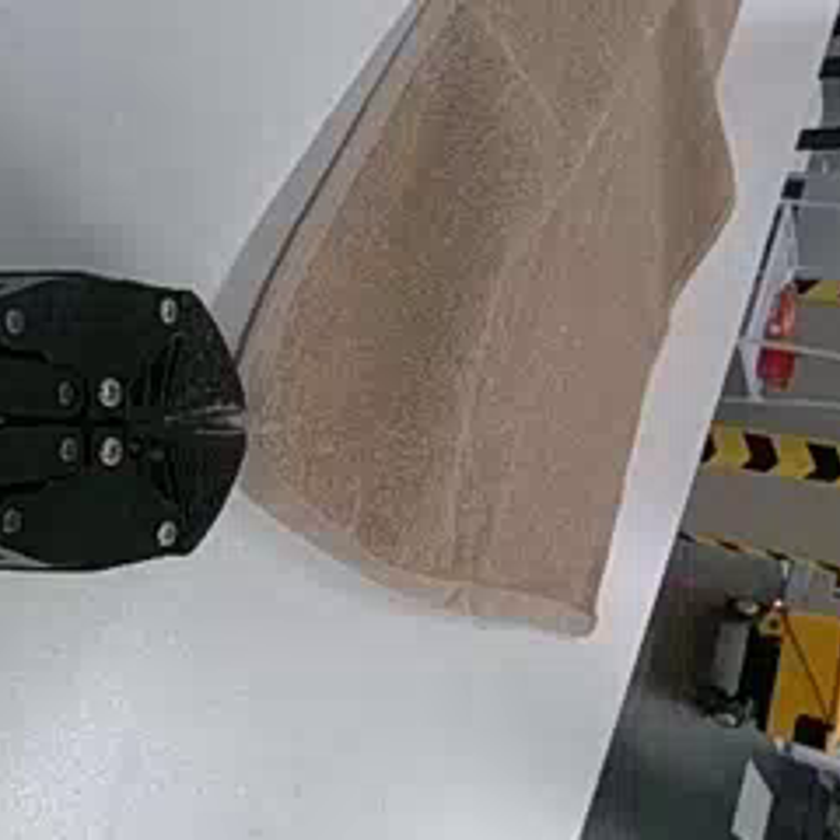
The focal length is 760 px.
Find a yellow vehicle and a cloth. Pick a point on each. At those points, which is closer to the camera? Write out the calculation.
Yellow vehicle: at (799, 663), depth ≈ 427.8 cm
Cloth: at (516, 218), depth ≈ 34.9 cm
Depths: 34.9 < 427.8
Closer to the camera: cloth
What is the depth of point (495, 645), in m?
0.382
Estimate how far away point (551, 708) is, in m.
0.444
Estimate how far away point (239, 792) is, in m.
0.245
